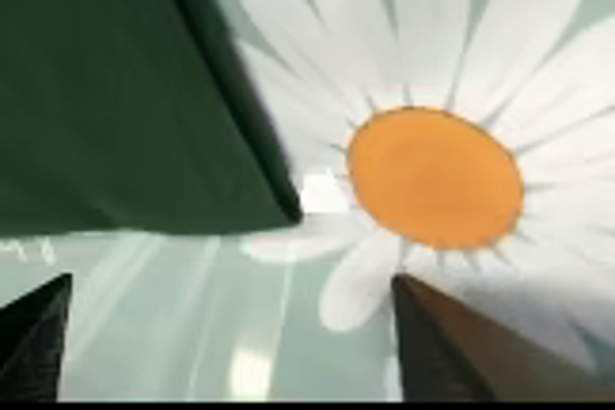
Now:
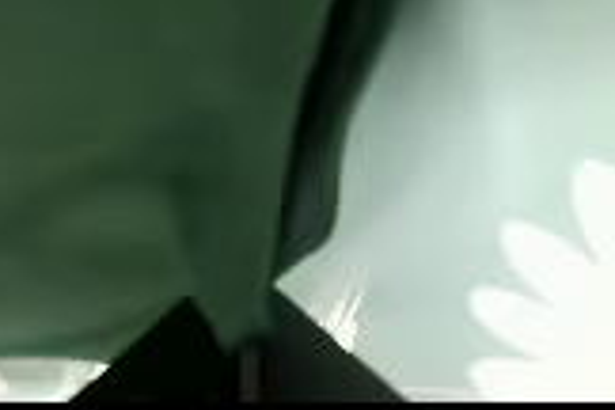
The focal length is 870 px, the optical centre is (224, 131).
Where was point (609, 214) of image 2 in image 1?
[282, 9]
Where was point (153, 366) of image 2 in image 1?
on the gripper
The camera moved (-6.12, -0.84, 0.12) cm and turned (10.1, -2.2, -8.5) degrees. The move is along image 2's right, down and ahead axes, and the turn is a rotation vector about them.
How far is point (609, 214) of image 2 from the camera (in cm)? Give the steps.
Same point in image 1: (282, 9)
Lens distortion: small
Corrected for the turn = (282, 9) rotated by (-10.1, 2.2, 8.5) degrees = (321, 175)
Shift in x = 321 − 609 = -288 px
Pixels from centre = 321 − 224 = 97 px
Depth = (focal length × move right − pixels from centre × move ahead) / shift = (870 × (-6.12) − 97 × 0.12) / (-288) = (-5324.4 − 11.64) / (-288) = -5336.04 / (-288) = 18.5 cm
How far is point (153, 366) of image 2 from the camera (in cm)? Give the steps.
Same point in image 1: it moves with the camera, so can't triangulate
Estimated depth ≈ 14.2 cm
